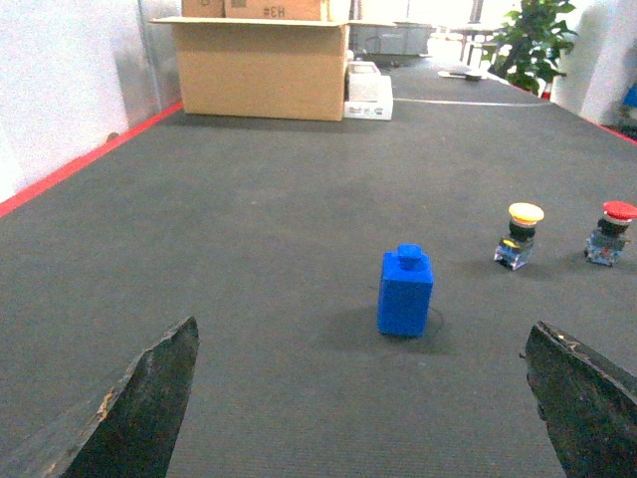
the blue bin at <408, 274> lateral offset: Right 3 inches.
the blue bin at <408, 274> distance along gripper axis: 9 inches.
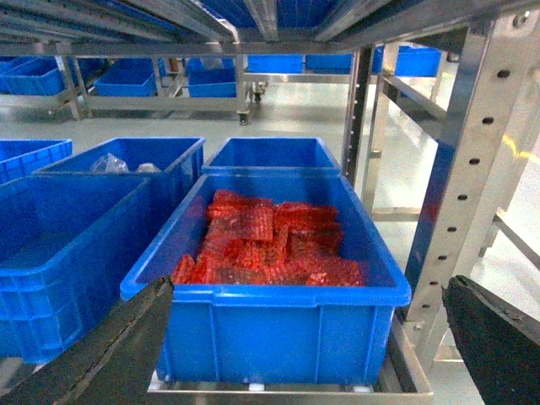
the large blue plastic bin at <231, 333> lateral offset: Left 3 inches.
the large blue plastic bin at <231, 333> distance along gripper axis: 8 inches.
